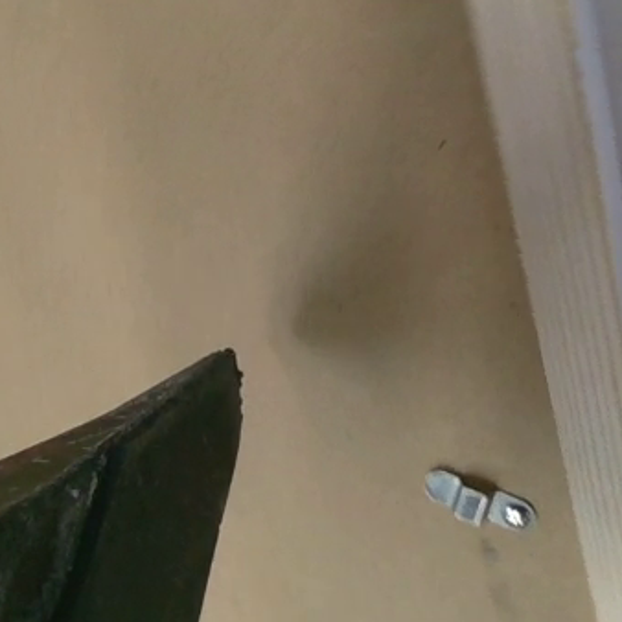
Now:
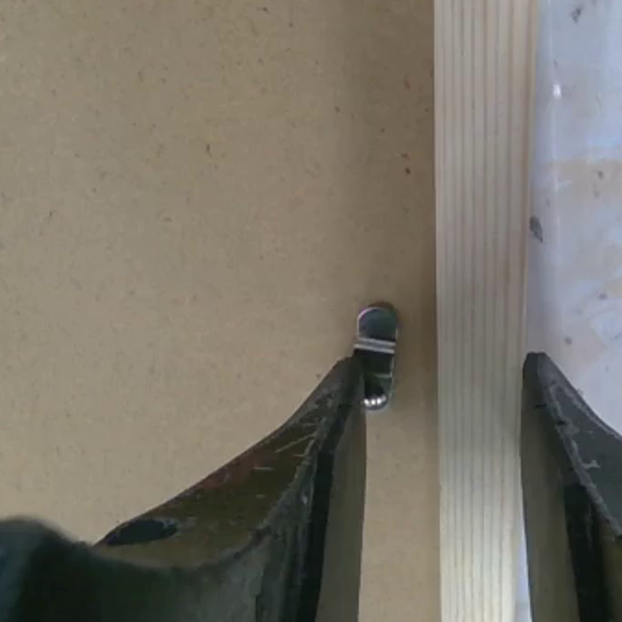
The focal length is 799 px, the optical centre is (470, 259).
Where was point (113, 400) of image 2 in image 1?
hidden
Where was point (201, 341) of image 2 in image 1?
hidden
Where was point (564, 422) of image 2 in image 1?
on the gripper
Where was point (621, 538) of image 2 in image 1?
on the gripper
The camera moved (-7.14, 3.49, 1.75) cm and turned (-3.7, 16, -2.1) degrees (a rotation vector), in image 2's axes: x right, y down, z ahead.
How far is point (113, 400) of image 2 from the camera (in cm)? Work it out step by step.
In image 1: hidden, so can't triangulate
Depth ≈ 16.7 cm
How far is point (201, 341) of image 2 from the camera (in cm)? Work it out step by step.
In image 1: hidden, so can't triangulate
Depth ≈ 16.1 cm
